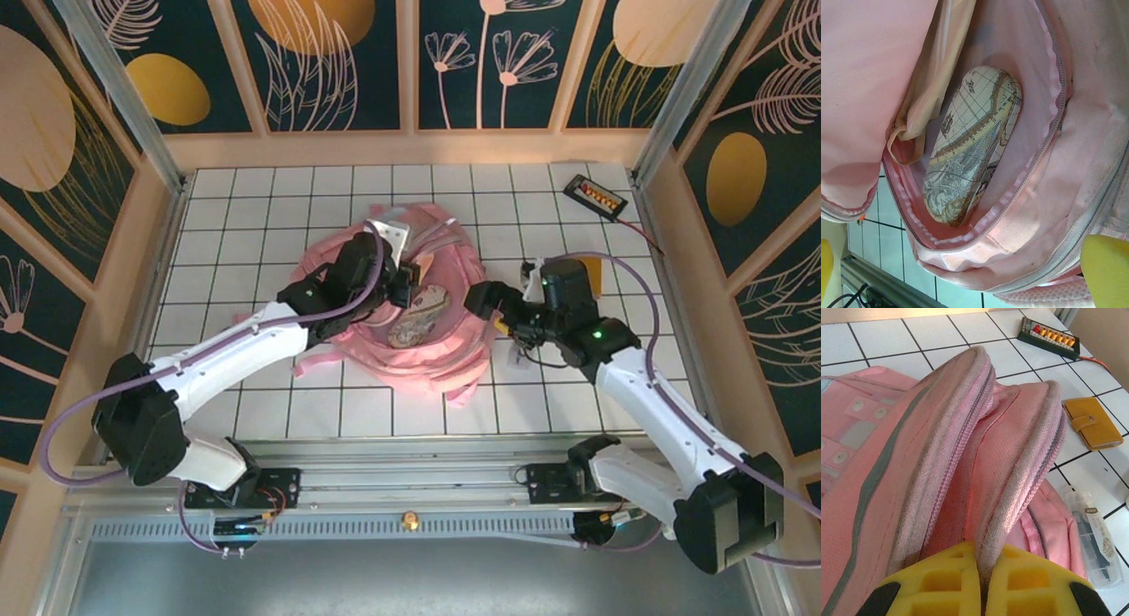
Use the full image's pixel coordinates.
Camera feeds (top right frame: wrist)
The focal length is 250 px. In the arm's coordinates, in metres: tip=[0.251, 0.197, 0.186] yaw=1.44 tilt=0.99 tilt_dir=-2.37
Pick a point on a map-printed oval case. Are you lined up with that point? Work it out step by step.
Map-printed oval case: pixel (972, 144)
Going straight down, the gripper lands at: (1075, 219)
Error right in the image ≈ -0.081 m
Error up in the image ≈ 0.055 m
Image right, in the arm's axes = (cos(yaw), sin(yaw)) = (cos(1.44), sin(1.44)) = (0.130, 0.991)
Image up, in the arm's axes = (-sin(yaw), cos(yaw)) = (-0.991, 0.130)
Move = error right * image right + error up * image up = -0.081 * (0.130, 0.991) + 0.055 * (-0.991, 0.130) = (-0.065, -0.073) m
New position = tip + move = (0.251, 0.197) + (-0.065, -0.073) = (0.186, 0.124) m
Length of the move = sqrt((-0.065)^2 + (-0.073)^2) = 0.098 m
Lined up (within 0.02 m)? 0.098 >= 0.02, so no
